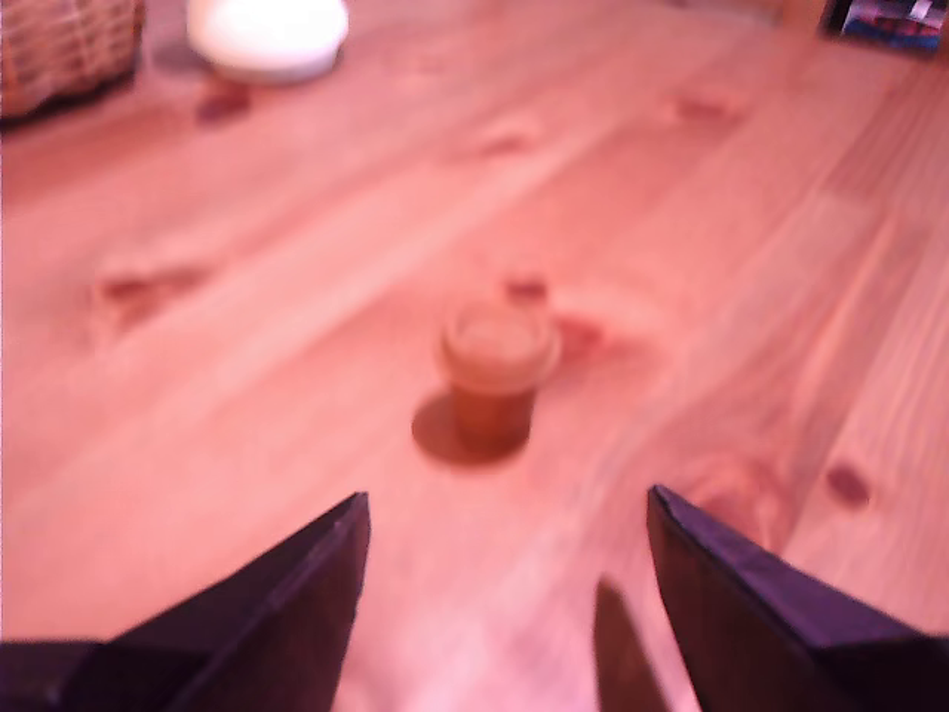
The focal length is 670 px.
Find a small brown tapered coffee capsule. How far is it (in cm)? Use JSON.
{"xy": [498, 349], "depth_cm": 16.0}
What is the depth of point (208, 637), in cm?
8.2
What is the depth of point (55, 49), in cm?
29.7
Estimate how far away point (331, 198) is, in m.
0.268
